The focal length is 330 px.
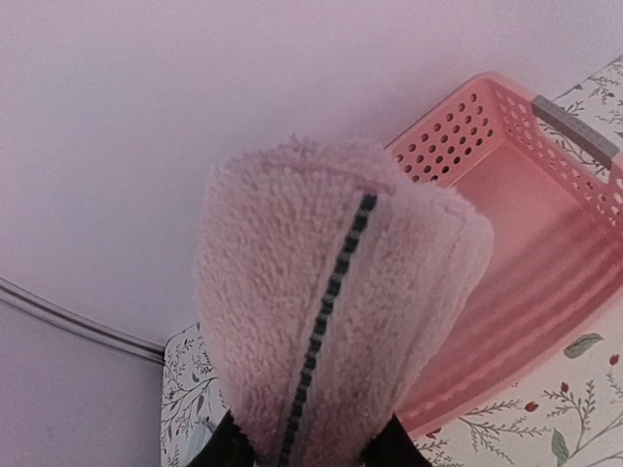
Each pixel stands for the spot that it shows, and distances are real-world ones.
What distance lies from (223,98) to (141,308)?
371 mm

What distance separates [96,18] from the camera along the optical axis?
174 mm

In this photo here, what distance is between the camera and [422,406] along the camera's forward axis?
0.230 m

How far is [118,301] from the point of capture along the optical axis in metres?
0.441

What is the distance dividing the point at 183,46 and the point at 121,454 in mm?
590

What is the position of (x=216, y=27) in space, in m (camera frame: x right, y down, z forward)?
(-0.066, -0.143, 0.201)

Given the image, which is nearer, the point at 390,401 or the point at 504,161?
the point at 390,401

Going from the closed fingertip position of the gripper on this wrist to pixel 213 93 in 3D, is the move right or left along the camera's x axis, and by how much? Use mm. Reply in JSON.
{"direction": "left", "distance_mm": 75}

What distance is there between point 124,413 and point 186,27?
1.907 ft

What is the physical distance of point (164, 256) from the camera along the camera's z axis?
377 mm

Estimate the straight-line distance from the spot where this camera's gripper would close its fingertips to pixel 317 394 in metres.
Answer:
0.043

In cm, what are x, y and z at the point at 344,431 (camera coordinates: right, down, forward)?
(0.7, 4.0, 5.7)

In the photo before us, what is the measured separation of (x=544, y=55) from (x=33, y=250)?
2.067 ft

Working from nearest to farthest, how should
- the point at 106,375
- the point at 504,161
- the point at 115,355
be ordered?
1. the point at 504,161
2. the point at 106,375
3. the point at 115,355

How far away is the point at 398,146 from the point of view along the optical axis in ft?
0.906

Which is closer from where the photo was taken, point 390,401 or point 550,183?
point 390,401

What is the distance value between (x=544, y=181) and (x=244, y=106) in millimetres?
270

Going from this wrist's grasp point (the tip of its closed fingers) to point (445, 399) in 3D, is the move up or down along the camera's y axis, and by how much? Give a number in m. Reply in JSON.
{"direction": "down", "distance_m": 0.082}

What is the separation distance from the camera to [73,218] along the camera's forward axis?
12.23 inches

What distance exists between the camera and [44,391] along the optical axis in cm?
36.3

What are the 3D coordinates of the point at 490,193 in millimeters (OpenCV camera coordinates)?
(170, -34, 279)

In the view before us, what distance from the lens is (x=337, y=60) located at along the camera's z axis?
0.232 m

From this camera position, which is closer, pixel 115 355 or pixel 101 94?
pixel 101 94

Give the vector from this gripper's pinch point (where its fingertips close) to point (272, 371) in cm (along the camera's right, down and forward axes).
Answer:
(-0.7, -2.5, -3.6)

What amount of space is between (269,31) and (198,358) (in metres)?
0.445

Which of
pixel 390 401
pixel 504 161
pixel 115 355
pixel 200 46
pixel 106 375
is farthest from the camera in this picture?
pixel 115 355

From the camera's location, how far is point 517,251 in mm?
240
